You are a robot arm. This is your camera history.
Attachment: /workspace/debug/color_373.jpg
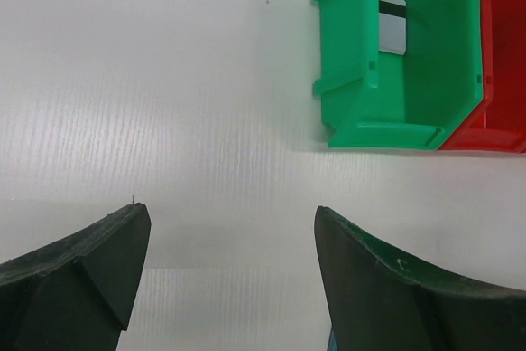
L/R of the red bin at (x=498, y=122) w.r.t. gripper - Right
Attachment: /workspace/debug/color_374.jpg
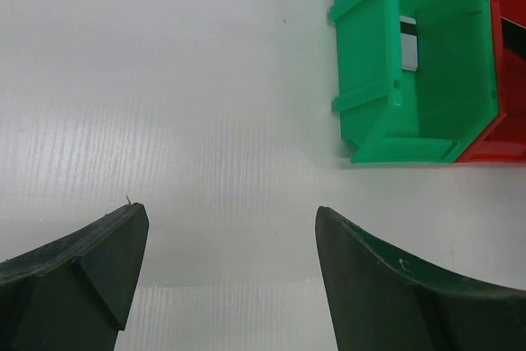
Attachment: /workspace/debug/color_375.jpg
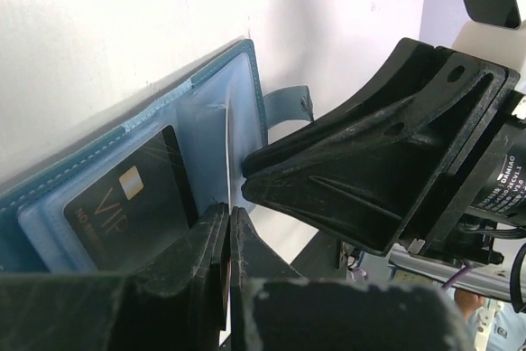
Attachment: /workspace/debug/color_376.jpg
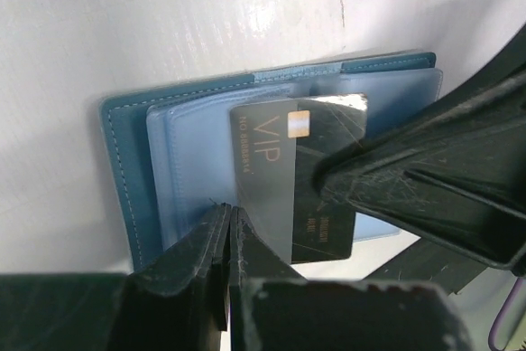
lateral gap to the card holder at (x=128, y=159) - 1.4 inches left
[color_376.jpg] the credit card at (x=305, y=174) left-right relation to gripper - Right
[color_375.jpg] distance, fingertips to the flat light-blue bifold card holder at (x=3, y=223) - 3.2 inches
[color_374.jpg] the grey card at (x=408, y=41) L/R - Right
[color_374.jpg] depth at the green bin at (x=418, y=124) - 14.5 inches
